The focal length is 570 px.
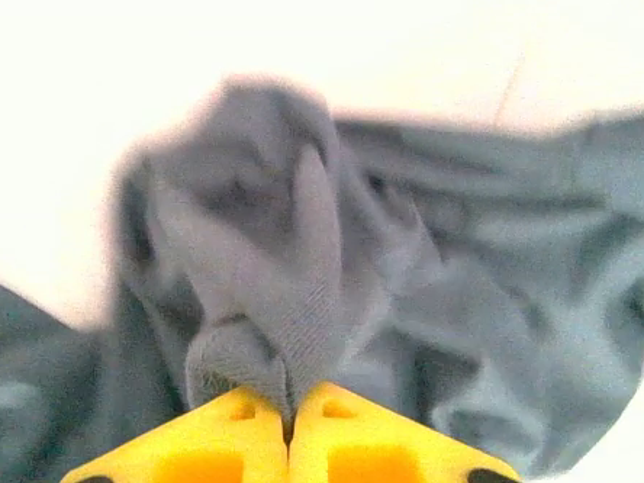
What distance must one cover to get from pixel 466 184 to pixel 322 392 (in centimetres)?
21.7

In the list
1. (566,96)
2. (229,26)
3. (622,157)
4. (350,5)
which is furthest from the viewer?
(566,96)

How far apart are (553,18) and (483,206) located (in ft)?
0.858

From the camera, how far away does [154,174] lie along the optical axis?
0.915 ft

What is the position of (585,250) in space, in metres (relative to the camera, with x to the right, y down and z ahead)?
(0.130, 0.004, 0.291)

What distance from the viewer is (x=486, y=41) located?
1.389 feet

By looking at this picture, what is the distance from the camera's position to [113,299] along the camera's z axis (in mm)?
269

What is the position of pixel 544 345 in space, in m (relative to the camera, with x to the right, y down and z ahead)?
(0.113, 0.053, 0.303)

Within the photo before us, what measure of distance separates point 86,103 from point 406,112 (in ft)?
0.658

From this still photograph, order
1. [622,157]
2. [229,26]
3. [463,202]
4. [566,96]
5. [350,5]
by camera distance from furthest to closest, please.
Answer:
1. [566,96]
2. [350,5]
3. [229,26]
4. [463,202]
5. [622,157]

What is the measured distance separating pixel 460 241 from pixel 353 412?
22.4 centimetres

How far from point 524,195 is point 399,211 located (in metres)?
0.061

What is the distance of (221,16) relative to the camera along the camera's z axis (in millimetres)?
331

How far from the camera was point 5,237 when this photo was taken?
25.7 centimetres

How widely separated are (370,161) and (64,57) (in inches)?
6.69

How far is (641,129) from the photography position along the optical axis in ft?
0.838

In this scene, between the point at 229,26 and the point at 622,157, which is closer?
the point at 622,157

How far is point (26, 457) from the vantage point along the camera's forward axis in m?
0.232

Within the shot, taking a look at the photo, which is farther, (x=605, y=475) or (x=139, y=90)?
(x=605, y=475)

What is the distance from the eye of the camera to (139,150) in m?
0.293

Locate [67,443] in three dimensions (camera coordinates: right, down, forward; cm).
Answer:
(-10.9, 8.6, 24.2)

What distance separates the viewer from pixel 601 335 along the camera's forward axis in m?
0.305

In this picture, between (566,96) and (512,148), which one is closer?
(512,148)
